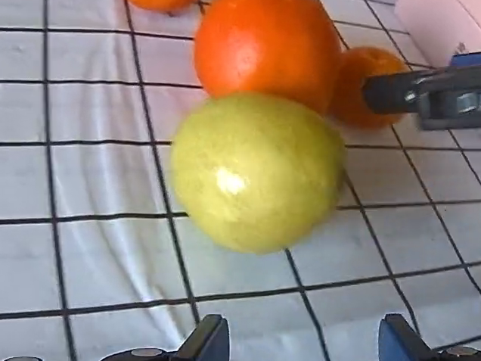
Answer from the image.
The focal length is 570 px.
width across the green fruit at (255, 163): 6.1 centimetres
closer one (the green fruit at (255, 163), the mandarin at (263, 37)): The green fruit
